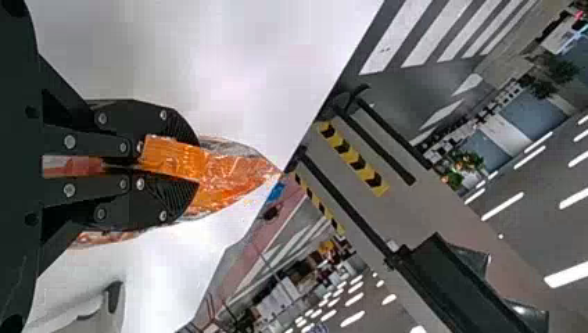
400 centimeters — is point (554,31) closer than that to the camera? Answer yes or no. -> No.
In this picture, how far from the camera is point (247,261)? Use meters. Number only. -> 5.206
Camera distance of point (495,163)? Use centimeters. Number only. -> 1275.0
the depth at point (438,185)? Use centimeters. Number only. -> 275.2
